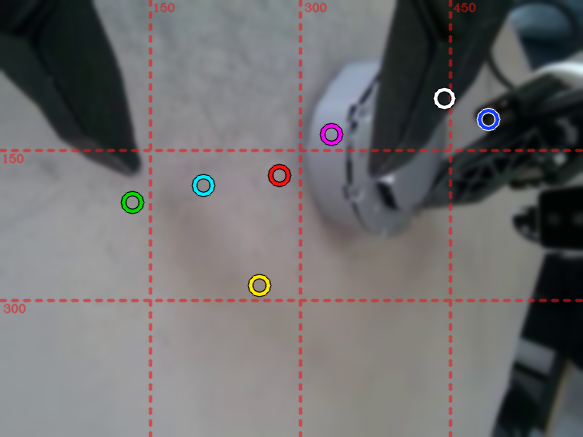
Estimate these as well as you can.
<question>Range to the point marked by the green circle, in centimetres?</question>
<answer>I'd say 12.9 centimetres.</answer>
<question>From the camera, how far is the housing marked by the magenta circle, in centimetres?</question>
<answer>16.9 centimetres.</answer>
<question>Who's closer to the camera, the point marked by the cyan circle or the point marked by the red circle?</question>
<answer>Going with the point marked by the cyan circle.</answer>
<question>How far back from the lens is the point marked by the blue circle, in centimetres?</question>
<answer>Around 19.7 centimetres.</answer>
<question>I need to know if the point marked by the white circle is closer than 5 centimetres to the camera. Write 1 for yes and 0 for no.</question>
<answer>0</answer>
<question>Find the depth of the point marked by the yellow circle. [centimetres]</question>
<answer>17.9 centimetres from the camera.</answer>
